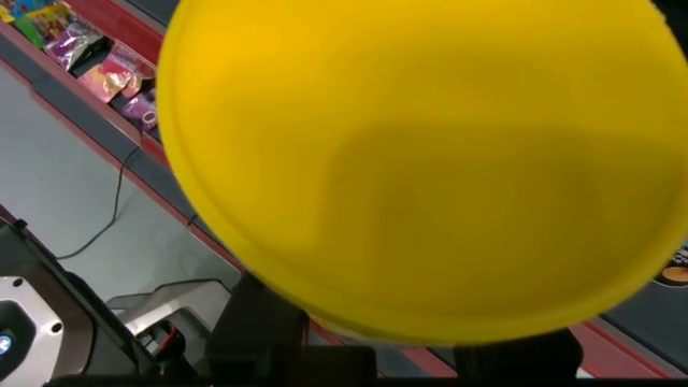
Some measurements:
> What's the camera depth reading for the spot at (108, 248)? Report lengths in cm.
113.4
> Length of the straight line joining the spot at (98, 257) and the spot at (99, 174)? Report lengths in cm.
27.7
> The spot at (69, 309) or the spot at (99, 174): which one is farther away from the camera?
spot at (99, 174)
